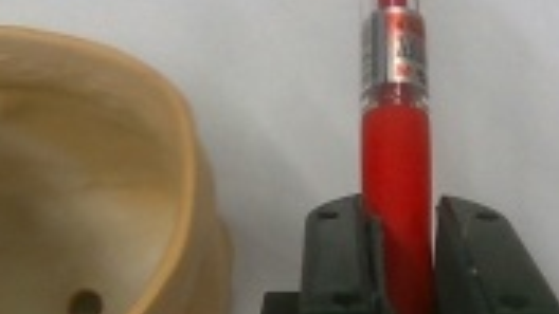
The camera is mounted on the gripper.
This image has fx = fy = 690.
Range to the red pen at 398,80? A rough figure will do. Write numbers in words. ninety-four millimetres
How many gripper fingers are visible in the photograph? Two fingers
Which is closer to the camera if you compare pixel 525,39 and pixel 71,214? pixel 71,214
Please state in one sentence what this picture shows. A dark gripper holds a red, pen-like object above a pale surface, beside a tan, hollow container.
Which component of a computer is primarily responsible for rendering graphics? The graphics processing unit (GPU)
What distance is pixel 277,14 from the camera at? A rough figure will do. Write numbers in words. two hundred forty millimetres
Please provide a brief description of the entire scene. The scene shows a plain, pale surface viewed from close range. A tan, open container with a hole inside it stands on the left, while on the right two dark gripper fingers hold a slender red object with a clear and silver section.
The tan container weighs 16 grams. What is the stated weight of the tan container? 16 grams
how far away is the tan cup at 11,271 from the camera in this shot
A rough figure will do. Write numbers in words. one hundred eighty-six millimetres
